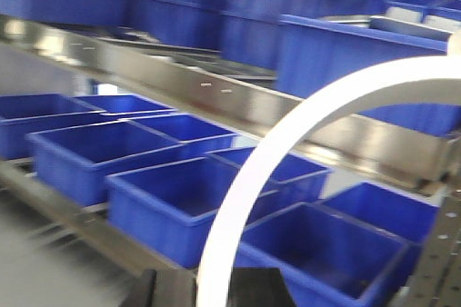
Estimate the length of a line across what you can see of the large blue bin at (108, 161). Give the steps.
Physical size ≈ 54.2 cm
Endpoints: (36, 173), (180, 151)
Size in the image = √((180 − 36)² + (173 − 151)²) = 146 px
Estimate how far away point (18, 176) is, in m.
1.690
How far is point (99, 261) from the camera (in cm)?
177.9
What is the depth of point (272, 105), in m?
0.941
